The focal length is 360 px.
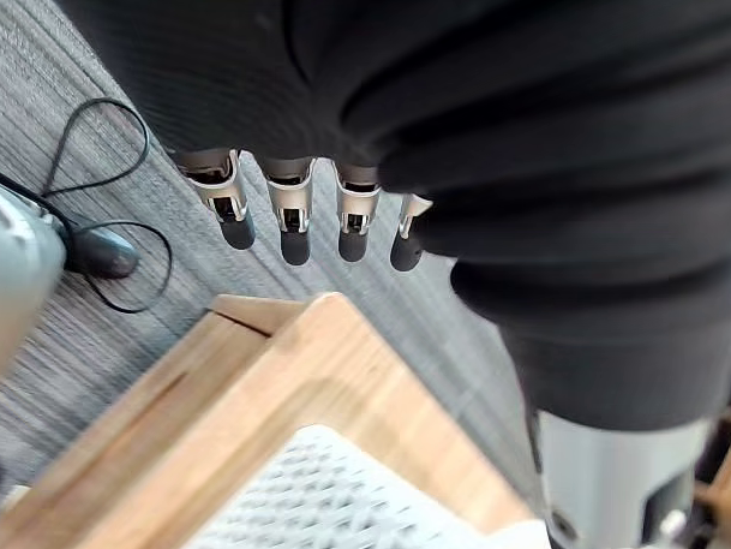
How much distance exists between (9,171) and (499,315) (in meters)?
0.662

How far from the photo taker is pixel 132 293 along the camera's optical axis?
0.551 metres

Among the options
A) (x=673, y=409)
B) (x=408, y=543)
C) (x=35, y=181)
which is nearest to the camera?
(x=673, y=409)

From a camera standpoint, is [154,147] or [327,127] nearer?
[327,127]

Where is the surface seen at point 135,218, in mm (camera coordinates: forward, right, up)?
(548, -342, 83)

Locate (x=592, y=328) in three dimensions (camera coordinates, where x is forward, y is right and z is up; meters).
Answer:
(0.055, 0.035, -0.008)

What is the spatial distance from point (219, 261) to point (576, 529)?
0.599 meters

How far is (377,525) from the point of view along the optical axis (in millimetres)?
127

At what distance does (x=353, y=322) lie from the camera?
21.2 cm

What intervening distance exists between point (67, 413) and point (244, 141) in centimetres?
62.9

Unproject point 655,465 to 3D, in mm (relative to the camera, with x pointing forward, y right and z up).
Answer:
(72, 60, -39)

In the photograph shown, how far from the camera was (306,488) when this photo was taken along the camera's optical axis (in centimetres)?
16.4

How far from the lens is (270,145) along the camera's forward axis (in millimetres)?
88

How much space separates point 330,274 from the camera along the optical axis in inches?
27.54

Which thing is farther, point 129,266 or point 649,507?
point 129,266

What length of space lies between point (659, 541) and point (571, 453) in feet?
0.116

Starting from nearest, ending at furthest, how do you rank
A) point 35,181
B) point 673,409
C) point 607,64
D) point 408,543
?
point 607,64, point 673,409, point 408,543, point 35,181

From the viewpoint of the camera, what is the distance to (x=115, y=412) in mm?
465

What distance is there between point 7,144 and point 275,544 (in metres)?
0.613

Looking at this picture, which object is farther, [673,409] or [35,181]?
[35,181]

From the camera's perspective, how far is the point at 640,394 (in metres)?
0.062

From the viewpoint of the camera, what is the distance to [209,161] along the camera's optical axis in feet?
0.360

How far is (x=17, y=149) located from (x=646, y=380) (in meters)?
0.687
